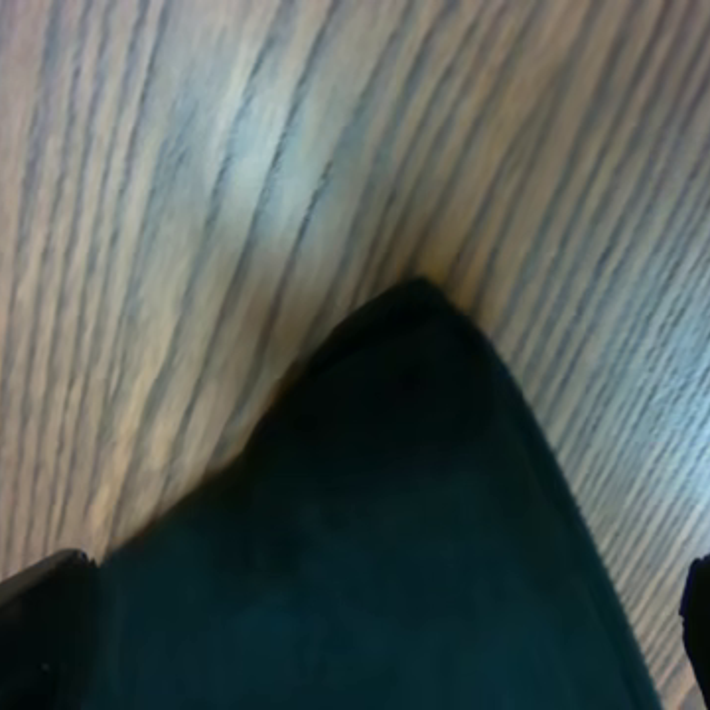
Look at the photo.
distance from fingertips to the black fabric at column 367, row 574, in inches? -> The gap is 3.0 inches.
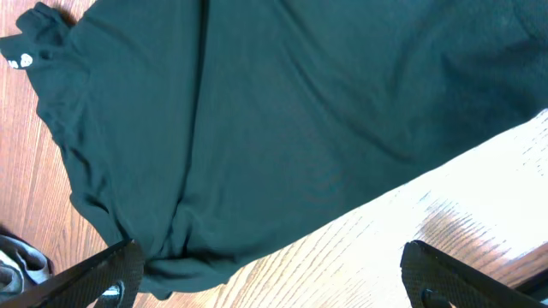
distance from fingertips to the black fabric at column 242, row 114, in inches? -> The gap is 8.8 inches.
